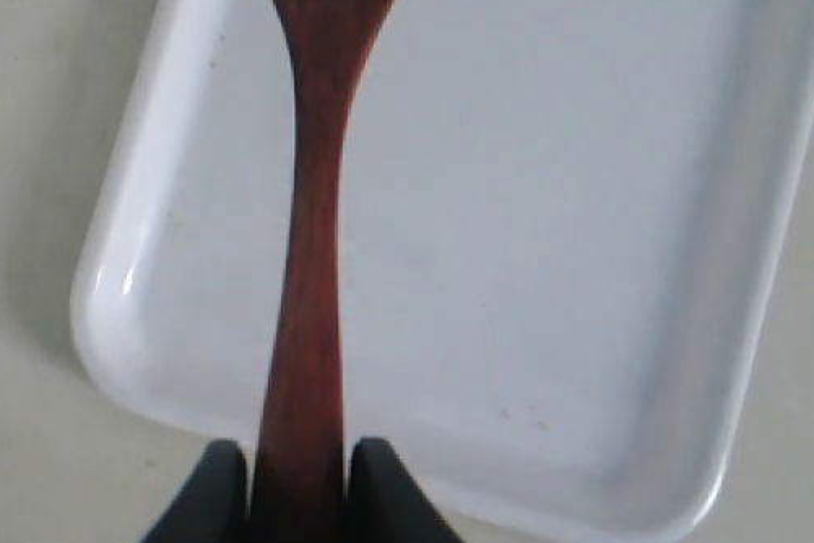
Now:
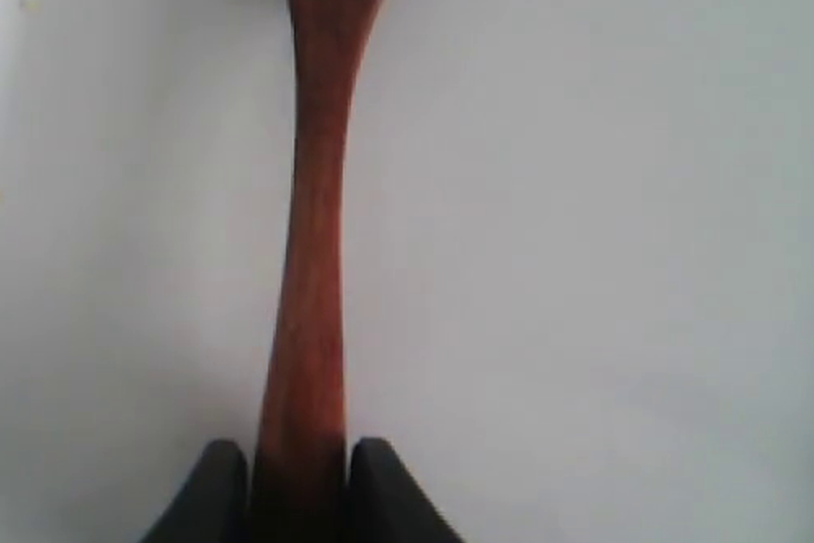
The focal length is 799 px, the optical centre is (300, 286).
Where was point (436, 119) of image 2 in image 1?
[477, 25]
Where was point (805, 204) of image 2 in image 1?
[678, 92]
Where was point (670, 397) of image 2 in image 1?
[590, 191]
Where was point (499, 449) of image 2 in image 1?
[493, 211]
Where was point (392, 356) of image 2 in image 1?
[440, 155]
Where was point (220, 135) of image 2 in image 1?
hidden
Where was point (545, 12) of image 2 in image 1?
out of view
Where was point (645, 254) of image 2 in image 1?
[585, 112]
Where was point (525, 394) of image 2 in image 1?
[511, 182]
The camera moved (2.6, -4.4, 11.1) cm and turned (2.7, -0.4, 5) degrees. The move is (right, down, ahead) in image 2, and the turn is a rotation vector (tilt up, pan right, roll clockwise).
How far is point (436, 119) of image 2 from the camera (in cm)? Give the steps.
Same point in image 1: (477, 25)
Lens distortion: small
Without the rotation = (477, 25) rotated by (-2.7, 0.4, -5) degrees = (459, 51)
Shift in y = 51 - 119 = -68 px
Pixels from centre = 51 - 286 = -235 px
Depth = (focal length × move down - pixels from centre × move ahead) / shift = (799 × (-4.4) - (-235) × 11.1) / (-68) = (-3515.6 - (-2608.5)) / (-68) = -907.1 / (-68) = 13.3 cm
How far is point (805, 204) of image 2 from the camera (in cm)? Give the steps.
Same point in image 1: (678, 92)
Lens distortion: small
Without the rotation = (678, 92) rotated by (-2.7, 0.4, -5) degrees = (664, 99)
Shift in x = 664 - 805 = -141 px
Pixels from centre = 664 - 300 = 364 px
Depth = (focal length × move right - pixels from centre × move ahead) / shift = (799 × 2.6 - 364 × 11.1) / (-141) = (2077.4 - 4040.4) / (-141) = -1963 / (-141) = 13.9 cm
